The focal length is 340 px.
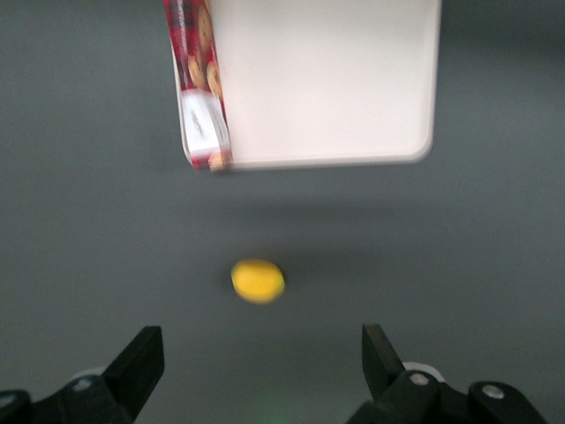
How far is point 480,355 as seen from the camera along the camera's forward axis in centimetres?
63.0

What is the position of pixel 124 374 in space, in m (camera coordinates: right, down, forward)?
(-0.055, 0.054, 0.116)

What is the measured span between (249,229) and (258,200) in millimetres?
49

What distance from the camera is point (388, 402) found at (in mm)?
91

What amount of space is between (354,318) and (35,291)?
52.6 centimetres

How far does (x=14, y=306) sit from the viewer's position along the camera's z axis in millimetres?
550

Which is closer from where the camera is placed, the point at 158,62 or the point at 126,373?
the point at 126,373

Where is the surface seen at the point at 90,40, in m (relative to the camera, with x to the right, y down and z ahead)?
(-0.258, -0.234, 0.452)

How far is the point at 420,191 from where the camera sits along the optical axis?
21.55 inches

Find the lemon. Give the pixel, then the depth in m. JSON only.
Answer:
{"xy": [257, 281], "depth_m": 0.535}

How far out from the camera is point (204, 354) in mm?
590

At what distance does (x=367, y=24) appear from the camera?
1.579 ft

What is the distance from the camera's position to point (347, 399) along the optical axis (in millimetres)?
636

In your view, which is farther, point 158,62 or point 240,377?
point 240,377

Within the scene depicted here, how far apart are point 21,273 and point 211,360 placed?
333 millimetres

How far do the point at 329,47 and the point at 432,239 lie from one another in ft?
1.129

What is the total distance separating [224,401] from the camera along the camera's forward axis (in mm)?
618

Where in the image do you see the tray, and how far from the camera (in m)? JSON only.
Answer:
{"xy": [354, 88], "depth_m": 0.499}
